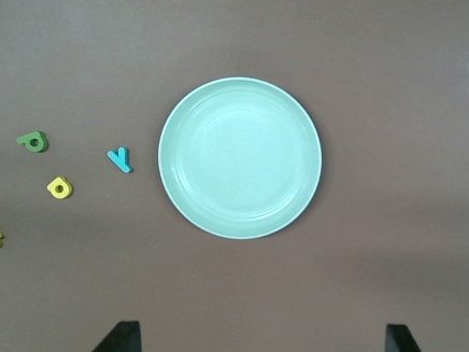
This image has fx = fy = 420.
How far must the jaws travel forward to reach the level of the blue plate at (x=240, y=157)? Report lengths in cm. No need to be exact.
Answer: 37 centimeters
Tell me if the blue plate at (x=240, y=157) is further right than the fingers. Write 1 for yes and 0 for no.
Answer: 0
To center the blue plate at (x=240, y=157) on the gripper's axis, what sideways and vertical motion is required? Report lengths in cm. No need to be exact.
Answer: 5 centimeters left, 5 centimeters up
